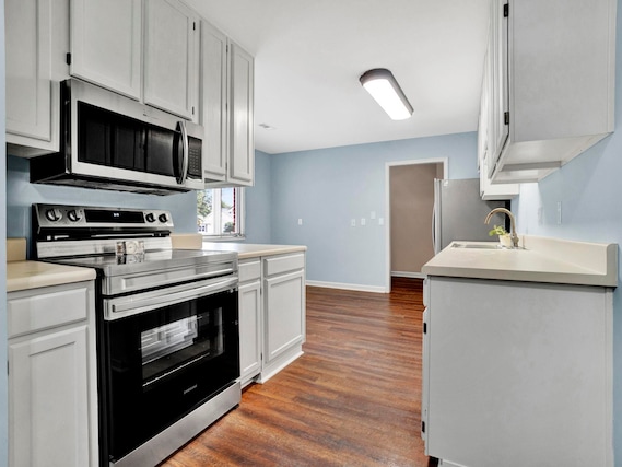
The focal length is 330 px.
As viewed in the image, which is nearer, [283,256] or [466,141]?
[283,256]

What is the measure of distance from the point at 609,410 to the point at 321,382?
1541 mm

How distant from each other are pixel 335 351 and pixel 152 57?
245 centimetres

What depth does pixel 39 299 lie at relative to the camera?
3.59 ft

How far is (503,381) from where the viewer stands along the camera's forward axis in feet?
4.10

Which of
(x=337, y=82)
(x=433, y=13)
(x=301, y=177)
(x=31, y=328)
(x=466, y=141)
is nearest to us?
(x=31, y=328)

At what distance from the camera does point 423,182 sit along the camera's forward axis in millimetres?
6609

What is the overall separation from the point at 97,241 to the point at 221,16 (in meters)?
1.57

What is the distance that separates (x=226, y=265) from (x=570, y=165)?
1.78 meters

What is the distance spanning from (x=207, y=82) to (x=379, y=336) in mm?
2595

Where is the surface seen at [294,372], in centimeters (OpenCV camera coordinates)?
(-12, 101, 242)

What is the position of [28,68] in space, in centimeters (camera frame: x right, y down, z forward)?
(-115, -67, 135)

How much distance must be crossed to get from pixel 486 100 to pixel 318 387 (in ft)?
7.36

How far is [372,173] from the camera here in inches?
209

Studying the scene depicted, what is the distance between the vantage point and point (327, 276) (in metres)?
5.66

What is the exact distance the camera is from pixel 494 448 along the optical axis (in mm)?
1267

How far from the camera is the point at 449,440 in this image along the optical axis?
53.0 inches

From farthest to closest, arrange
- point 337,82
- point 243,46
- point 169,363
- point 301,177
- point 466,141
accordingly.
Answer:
point 301,177, point 466,141, point 337,82, point 243,46, point 169,363

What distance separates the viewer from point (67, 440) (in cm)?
117

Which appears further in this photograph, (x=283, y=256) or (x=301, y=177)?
(x=301, y=177)

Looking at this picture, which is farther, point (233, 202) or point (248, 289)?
point (233, 202)

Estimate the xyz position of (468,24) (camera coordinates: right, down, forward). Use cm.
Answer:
(102, -136, 216)

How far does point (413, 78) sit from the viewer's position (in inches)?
117
